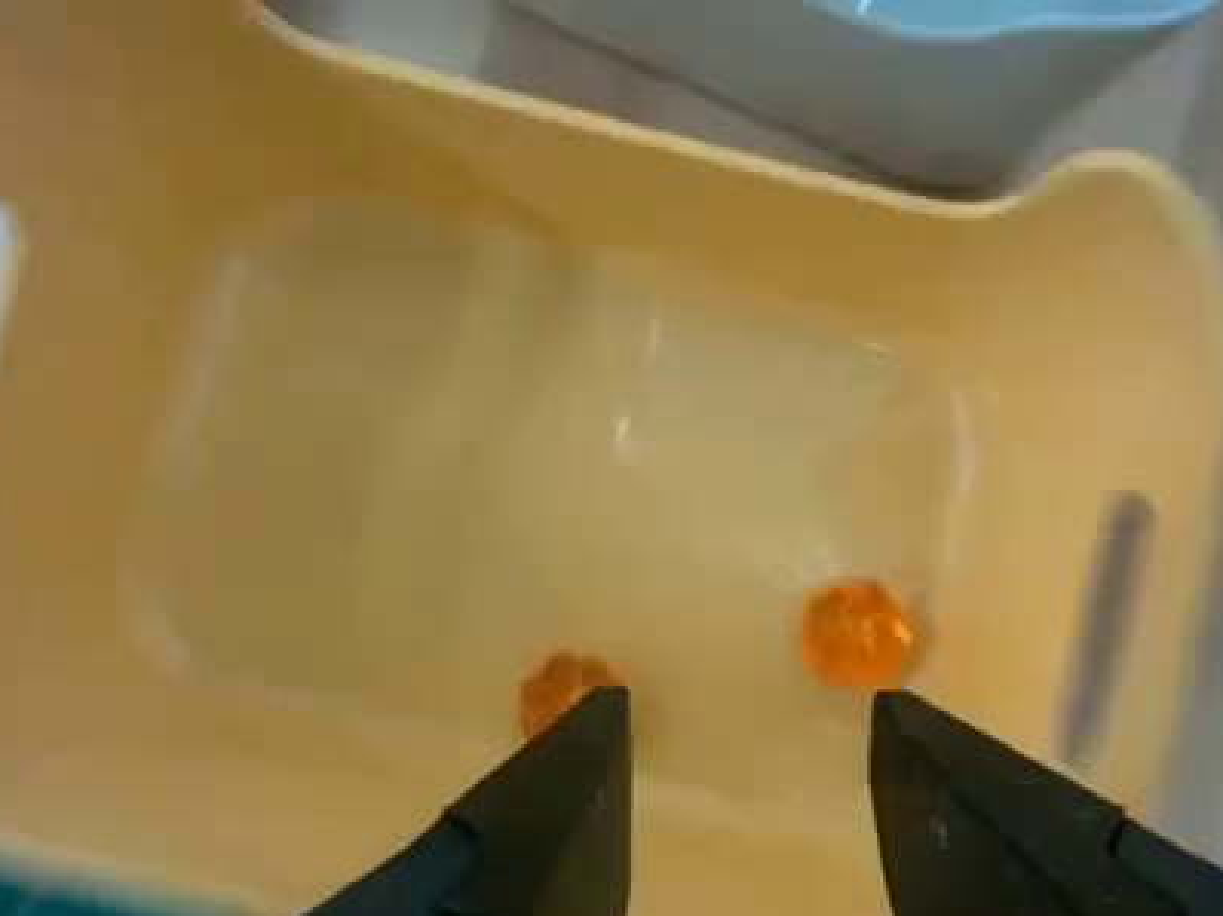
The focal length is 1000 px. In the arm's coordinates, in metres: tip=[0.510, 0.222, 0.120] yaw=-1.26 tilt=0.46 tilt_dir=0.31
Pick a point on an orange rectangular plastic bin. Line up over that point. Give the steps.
Orange rectangular plastic bin: at (41, 461)
Going straight down, the gripper lands at: (713, 702)
Offset right in the image ≈ -0.125 m
Offset up in the image ≈ 0.045 m
Image right, in the arm's axes = (cos(yaw), sin(yaw)) = (cos(-1.26), sin(-1.26)) = (0.306, -0.952)
Image up, in the arm's axes = (-sin(yaw), cos(yaw)) = (0.952, 0.306)
Move = offset right × image right + offset up × image up = -0.125 × (0.306, -0.952) + 0.045 × (0.952, 0.306) = (0.005, 0.133) m
Goal = tip + move = (0.510, 0.222) + (0.005, 0.133) = (0.515, 0.355) m
Distance to move = √(0.005² + 0.133²) = 0.133 m
Already lined up (within 0.02 m)? 0.133 ≥ 0.02, so no
